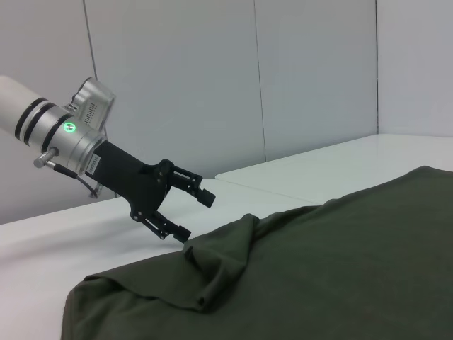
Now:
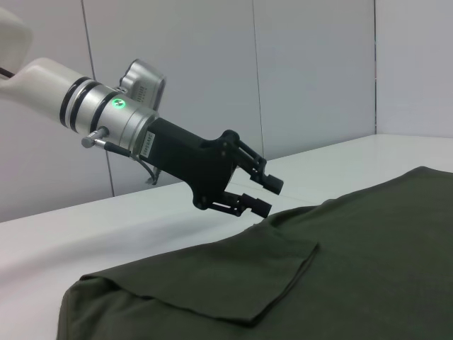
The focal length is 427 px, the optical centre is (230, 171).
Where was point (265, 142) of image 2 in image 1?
[267, 142]
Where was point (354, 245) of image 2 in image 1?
[357, 245]
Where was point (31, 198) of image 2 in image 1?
[33, 198]
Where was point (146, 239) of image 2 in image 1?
[149, 239]
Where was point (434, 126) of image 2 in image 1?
[436, 126]
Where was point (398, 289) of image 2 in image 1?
[402, 289]
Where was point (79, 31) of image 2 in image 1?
[81, 31]
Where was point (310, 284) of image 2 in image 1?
[313, 284]
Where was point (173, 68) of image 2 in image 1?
[175, 68]
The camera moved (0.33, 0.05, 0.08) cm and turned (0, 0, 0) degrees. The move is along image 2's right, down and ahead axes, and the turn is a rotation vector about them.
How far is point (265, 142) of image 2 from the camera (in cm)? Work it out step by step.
Match in image 1: (267, 142)
Lens distortion: small
Without the rotation = (267, 142) rotated by (0, 0, 0) degrees = (267, 142)
Parallax in x = 267 - 265 = 2 px, too small to triangulate
Depth ≈ 108.6 cm
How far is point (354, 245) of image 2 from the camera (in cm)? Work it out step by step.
Match in image 1: (357, 245)
Lens distortion: small
Without the rotation = (357, 245) rotated by (0, 0, 0) degrees = (357, 245)
Parallax in x = 357 - 354 = 3 px, too small to triangulate
Depth ≈ 49.3 cm
